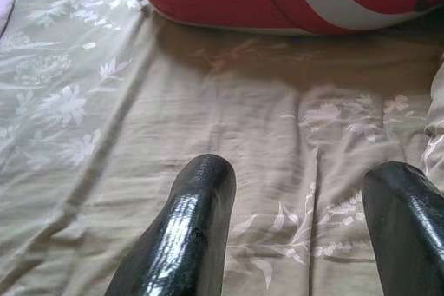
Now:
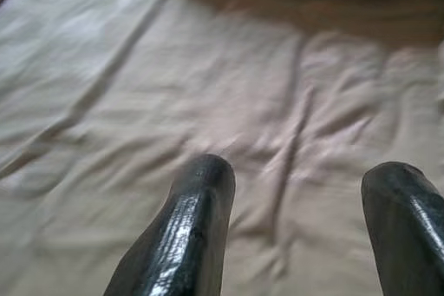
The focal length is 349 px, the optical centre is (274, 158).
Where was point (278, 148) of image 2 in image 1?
[297, 224]
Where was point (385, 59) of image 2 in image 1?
[382, 111]
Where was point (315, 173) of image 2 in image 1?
[340, 247]
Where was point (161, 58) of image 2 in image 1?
[154, 133]
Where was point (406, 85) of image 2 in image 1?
[408, 136]
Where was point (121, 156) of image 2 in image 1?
hidden
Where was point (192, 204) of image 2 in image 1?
on the gripper
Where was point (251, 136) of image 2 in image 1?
[266, 214]
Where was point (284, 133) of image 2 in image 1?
[299, 205]
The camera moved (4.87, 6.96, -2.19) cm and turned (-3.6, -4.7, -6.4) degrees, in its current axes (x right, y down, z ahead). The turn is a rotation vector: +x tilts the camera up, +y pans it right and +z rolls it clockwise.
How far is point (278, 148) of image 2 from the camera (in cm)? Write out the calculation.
Match in image 1: (297, 224)
Lens distortion: small
Corrected for the turn = (297, 224) rotated by (3.6, 4.7, 6.4) degrees = (319, 206)
Shift in y = 206 - 148 = 58 px
Pixels from centre = 206 - 158 = 48 px
Depth = (focal length · move down - pixels from centre · move ahead) / shift = (349 · 6.96 - 48 · (-2.19)) / 58 = (2429.04 - (-105.12)) / 58 = 2534.16 / 58 = 43.7 cm
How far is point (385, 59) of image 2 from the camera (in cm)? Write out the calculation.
Match in image 1: (382, 111)
Lens distortion: small
Corrected for the turn = (382, 111) rotated by (3.6, 4.7, 6.4) degrees = (422, 101)
Shift in y = 101 - 59 = 42 px
Pixels from centre = 101 - 158 = -57 px
Depth = (focal length · move down - pixels from centre · move ahead) / shift = (349 · 6.96 - (-57) · (-2.19)) / 42 = (2429.04 - 124.83) / 42 = 2304.21 / 42 = 54.9 cm
